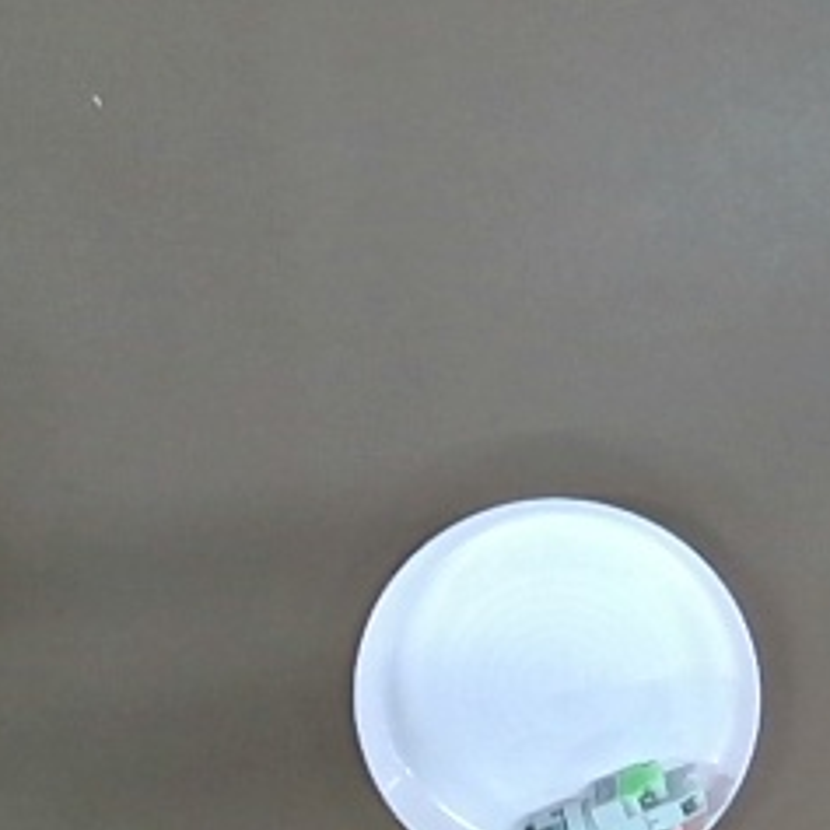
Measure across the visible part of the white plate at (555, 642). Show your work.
Physical size: about 18.4 cm
Opposite edges: (355, 696), (758, 696)
Size in the image = 758 - 355 = 403 px
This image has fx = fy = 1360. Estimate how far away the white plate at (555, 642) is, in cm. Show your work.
Depth = focal length * physical size / size in the image = 1360 * 18.4 / 403 = 62.1 cm
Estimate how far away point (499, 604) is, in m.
0.62
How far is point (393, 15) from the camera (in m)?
0.60
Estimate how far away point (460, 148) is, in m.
0.61
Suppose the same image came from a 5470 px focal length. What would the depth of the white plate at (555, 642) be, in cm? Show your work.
Depth = focal length * physical size / size in the image = 5470 * 18.4 / 403 = 249.7 cm
